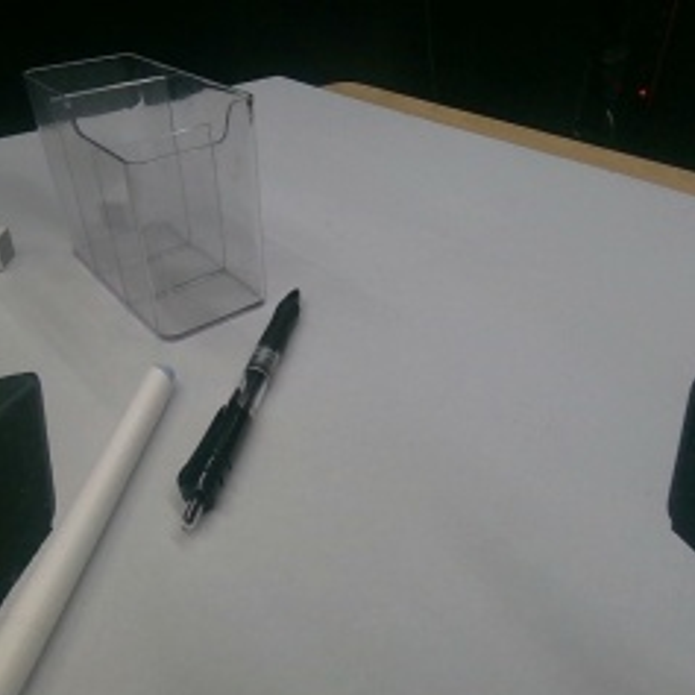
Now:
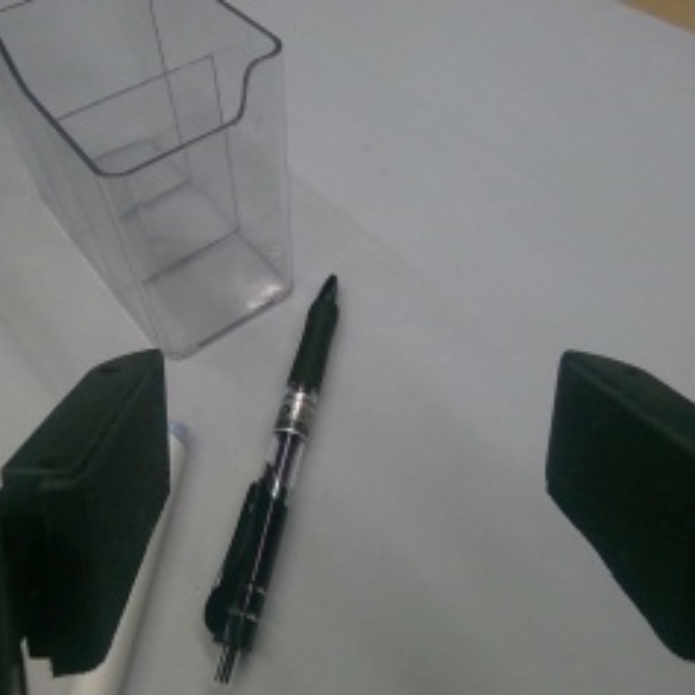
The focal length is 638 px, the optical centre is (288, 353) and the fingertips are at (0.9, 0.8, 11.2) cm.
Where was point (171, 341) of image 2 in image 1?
[167, 330]
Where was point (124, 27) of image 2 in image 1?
[149, 115]
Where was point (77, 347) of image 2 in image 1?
[91, 336]
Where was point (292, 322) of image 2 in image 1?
[264, 317]
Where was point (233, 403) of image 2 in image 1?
[213, 366]
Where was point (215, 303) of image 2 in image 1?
[203, 308]
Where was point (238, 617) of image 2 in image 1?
[204, 478]
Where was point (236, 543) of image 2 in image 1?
[206, 438]
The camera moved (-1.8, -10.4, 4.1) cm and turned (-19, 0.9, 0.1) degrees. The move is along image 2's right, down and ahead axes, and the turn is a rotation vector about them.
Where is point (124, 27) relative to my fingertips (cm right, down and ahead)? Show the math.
In image 1: (149, 115)
Lens distortion: small
Without the rotation = (149, 115) rotated by (19, -0.9, -0.1) degrees = (107, -174)
Shift in y = -174 - 27 = -201 px
Pixels from centre = -174 - 353 = -527 px
Depth = (focal length * move down - pixels from centre * move ahead) / shift = (638 * (-10.4) - (-527) * 4.1) / (-201) = (-6635.2 - (-2160.7)) / (-201) = -4474.5 / (-201) = 22.3 cm
Right of the camera = (x - centre x) * depth / focal length = (124 - 288) * 22.3 / 638 = -5.7 cm
Down from the camera = (y - centre y) * depth / focal length = (27 - 353) * 22.3 / 638 = -11.4 cm
From the fingertips = (right, down, depth) - fingertips = (-5.7, -11.4, 22.3) - (0.9, 0.8, 11.2) = (-6.6, -12.2, 11.1) cm
Between the fingers? no
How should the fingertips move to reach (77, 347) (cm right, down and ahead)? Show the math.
In image 1: (91, 336)
Lens distortion: small
Without the rotation = (91, 336) rotated by (19, -0.9, -0.1) degrees = (66, 114)
Shift in y = 114 - 347 = -233 px
Pixels from centre = 114 - 353 = -239 px
Depth = (focal length * move down - pixels from centre * move ahead) / shift = (638 * (-10.4) - (-239) * 4.1) / (-233) = (-6635.2 - (-979.9)) / (-233) = -5655.3 / (-233) = 24.3 cm
Right of the camera = (x - centre x) * depth / focal length = (77 - 288) * 24.3 / 638 = -8.0 cm
Down from the camera = (y - centre y) * depth / focal length = (347 - 353) * 24.3 / 638 = -0.2 cm
From the fingertips = (right, down, depth) - fingertips = (-8.0, -0.2, 24.3) - (0.9, 0.8, 11.2) = (-8.9, -1.0, 13.1) cm
Between the fingers? no
